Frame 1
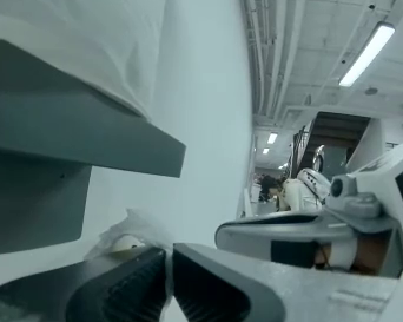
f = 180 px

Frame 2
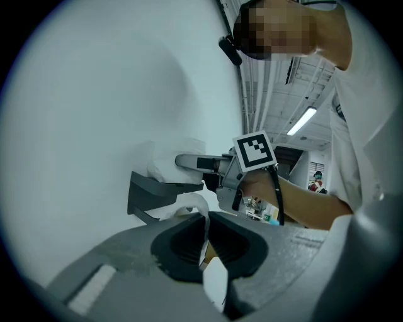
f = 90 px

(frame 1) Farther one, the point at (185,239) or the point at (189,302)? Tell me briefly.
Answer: the point at (185,239)
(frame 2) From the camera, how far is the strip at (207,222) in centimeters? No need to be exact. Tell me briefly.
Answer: I'd estimate 9 cm.
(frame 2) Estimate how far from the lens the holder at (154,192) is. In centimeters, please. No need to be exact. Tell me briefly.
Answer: It's about 13 cm away.
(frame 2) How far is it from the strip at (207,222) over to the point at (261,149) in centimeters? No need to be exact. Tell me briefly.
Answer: roughly 14 cm
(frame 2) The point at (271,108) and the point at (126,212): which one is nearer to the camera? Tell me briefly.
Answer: Going with the point at (126,212).
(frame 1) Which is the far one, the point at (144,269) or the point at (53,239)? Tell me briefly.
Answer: Looks like the point at (53,239).
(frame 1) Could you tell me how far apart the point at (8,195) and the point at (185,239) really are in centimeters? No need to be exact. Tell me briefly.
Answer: Roughly 42 cm.
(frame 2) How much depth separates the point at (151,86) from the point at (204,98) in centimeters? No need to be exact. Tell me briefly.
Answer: Just about 21 cm.
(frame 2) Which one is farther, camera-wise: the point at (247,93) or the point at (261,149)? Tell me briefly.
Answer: The point at (247,93), it's more distant.
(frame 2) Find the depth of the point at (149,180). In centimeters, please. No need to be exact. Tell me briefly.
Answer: I'd estimate 13 cm.
